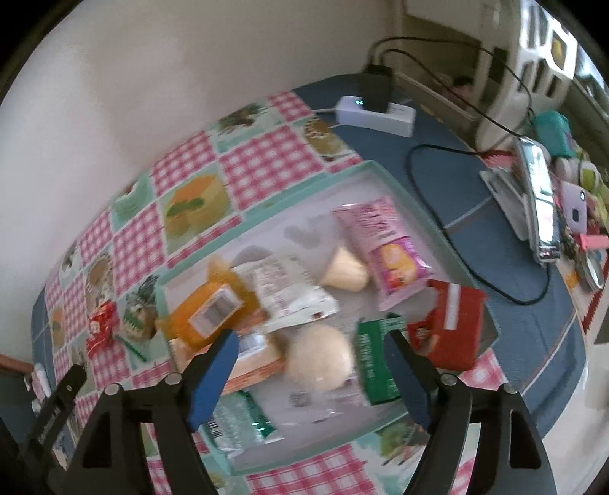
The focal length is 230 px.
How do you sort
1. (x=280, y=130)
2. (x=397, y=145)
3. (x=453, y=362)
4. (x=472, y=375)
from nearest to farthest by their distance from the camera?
(x=453, y=362), (x=472, y=375), (x=397, y=145), (x=280, y=130)

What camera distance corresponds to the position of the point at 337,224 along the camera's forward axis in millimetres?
250

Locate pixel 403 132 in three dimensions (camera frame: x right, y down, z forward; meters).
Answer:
(0.139, -0.199, 0.280)

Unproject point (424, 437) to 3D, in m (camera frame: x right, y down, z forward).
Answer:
(0.111, 0.161, 0.160)

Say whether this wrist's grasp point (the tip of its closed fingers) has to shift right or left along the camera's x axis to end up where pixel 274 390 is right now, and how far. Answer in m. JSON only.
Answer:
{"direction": "left", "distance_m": 0.034}

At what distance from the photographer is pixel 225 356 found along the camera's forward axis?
3.72 inches

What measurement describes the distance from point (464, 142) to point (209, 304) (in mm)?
412

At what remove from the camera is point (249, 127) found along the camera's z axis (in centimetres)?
32.9

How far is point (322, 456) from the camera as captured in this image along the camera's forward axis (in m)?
0.174

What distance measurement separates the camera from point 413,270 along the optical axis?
18.9 centimetres

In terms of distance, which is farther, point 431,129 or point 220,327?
point 431,129

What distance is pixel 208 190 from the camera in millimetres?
305

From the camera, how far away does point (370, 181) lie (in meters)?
0.255

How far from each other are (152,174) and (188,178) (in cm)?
9.8

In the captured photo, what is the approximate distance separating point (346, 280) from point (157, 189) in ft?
1.137

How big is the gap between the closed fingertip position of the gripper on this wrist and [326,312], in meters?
0.073

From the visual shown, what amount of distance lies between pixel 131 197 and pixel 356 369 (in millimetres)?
449

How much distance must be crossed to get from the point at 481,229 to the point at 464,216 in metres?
0.027

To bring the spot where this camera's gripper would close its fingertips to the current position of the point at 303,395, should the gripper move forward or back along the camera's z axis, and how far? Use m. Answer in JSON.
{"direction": "forward", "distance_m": 0.026}

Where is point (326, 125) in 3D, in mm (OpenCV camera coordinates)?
(27, -220, 312)

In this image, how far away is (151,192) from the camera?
32.3 cm

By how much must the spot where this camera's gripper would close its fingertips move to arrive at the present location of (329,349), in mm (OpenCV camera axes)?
(15, 26, 43)

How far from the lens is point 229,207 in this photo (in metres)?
0.287

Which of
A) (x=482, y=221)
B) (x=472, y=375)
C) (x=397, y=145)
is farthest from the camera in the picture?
(x=397, y=145)

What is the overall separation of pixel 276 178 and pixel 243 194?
4.8 centimetres

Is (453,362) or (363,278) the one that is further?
(363,278)

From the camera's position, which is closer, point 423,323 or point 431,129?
point 423,323
